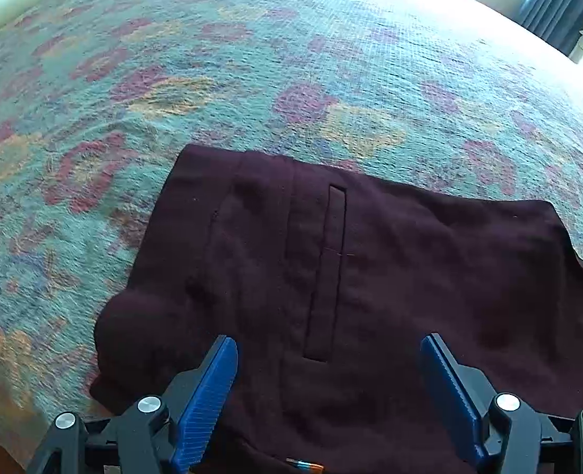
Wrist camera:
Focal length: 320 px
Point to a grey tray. I can't tell, because I don't see any grey tray.
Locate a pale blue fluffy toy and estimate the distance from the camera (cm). I don't see the pale blue fluffy toy anywhere in the frame.
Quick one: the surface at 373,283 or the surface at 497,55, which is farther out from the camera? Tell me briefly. I'd go with the surface at 497,55.
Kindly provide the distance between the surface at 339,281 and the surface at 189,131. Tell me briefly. About 17.0 centimetres.
